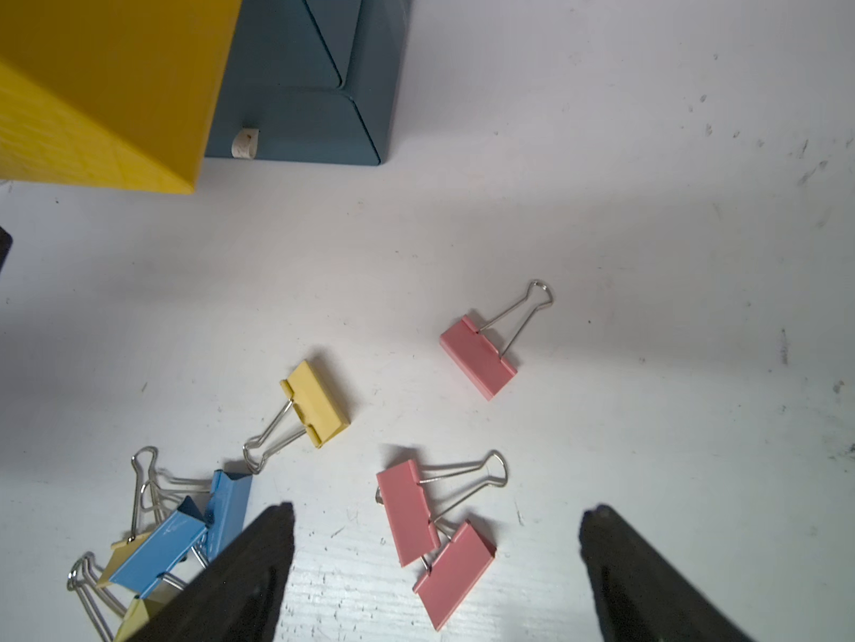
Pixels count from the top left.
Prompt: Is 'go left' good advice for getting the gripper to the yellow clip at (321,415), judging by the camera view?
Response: Yes

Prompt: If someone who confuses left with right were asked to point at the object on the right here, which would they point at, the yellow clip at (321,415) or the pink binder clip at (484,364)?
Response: The yellow clip

